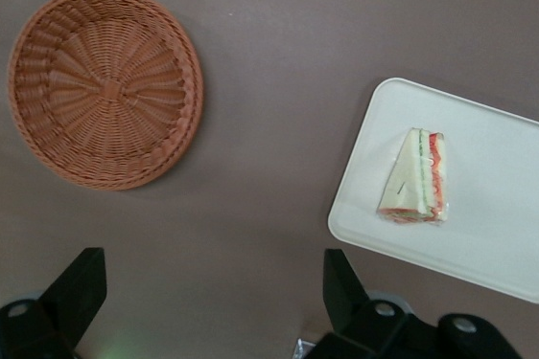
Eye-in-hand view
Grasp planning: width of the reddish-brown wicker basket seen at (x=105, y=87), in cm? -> 29.0 cm
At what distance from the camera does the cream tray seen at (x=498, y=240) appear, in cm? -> 57.3 cm
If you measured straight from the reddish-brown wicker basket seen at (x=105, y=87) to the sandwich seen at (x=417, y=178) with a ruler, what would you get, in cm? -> 47.1 cm
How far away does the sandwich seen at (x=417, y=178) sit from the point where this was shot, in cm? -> 49.8 cm
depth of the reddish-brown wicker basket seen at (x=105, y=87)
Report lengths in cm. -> 57.2 cm
